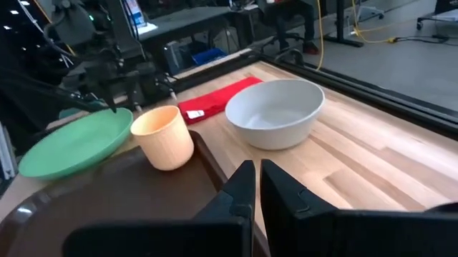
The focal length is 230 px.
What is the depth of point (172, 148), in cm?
38.0
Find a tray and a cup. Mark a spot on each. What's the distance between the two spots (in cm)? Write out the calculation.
Tray: pixel (86, 199), depth ≈ 40.4 cm
Cup: pixel (159, 131), depth ≈ 35.5 cm
Difference in the image plane ≈ 18.8 cm
Depth difference = 40.4 - 35.5 = 4.9 cm
Straight-line distance = √(difference in the image plane² + depth difference²) = √(18.8² + 4.9²) = 19.4 cm
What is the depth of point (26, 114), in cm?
60.7
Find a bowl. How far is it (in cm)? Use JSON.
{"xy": [273, 110], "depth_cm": 48.2}
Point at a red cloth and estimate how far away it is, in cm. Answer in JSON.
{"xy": [210, 103], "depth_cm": 58.1}
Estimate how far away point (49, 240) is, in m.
0.346
